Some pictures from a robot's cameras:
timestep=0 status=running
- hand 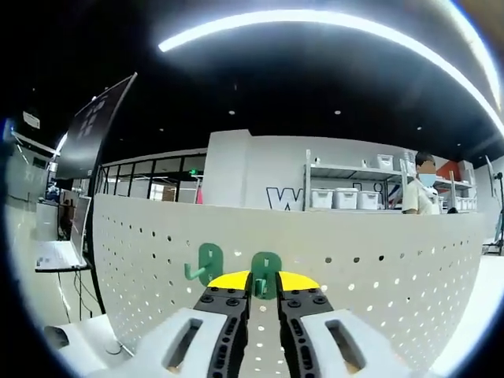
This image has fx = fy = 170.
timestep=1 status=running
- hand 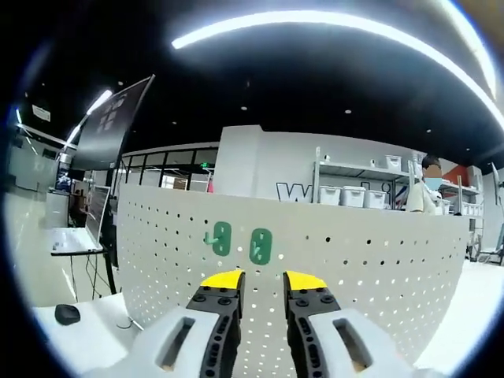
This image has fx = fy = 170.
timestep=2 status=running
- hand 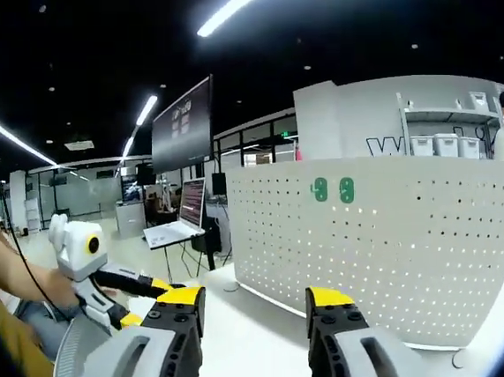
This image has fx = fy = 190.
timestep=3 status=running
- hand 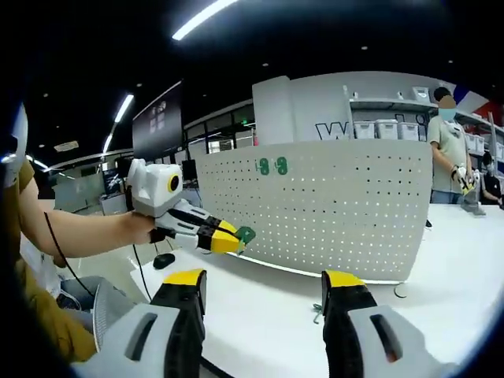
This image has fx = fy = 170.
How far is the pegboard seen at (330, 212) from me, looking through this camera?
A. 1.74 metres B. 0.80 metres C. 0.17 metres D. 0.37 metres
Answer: D
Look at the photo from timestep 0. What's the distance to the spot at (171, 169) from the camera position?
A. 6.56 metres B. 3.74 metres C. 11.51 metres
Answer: B
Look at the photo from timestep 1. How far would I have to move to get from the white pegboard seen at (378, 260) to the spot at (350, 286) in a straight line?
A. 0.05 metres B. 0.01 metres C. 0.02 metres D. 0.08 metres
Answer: A
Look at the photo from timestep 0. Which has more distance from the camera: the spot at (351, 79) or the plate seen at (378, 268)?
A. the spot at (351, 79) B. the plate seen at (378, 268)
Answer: A
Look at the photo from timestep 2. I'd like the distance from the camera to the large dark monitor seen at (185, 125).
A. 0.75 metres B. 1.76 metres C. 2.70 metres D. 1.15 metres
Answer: A
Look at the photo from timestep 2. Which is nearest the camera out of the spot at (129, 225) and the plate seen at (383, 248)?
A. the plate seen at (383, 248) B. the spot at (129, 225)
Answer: A
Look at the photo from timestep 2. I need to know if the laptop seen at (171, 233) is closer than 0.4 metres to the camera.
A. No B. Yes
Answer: A
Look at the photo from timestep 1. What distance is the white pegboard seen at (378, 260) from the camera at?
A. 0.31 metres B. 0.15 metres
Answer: B
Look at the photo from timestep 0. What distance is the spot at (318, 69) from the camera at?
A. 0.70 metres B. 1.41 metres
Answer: B
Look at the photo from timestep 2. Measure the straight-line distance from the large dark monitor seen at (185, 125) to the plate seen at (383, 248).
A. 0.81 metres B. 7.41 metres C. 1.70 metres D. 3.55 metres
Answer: A
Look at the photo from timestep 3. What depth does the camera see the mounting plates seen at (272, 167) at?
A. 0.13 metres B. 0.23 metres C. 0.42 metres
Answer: C
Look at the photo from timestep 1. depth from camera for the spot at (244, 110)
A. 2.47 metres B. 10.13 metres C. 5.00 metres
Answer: A
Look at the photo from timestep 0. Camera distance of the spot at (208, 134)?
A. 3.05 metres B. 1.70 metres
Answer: A
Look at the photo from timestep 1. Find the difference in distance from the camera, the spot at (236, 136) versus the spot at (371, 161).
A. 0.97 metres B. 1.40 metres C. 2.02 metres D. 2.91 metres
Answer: A
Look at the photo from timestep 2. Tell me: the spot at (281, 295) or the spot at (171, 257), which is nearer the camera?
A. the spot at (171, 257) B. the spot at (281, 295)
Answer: B
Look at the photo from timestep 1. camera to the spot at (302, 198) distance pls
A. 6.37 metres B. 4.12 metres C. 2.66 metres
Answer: C
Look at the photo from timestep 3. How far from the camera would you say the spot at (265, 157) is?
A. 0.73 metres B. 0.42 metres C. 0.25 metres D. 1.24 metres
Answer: B
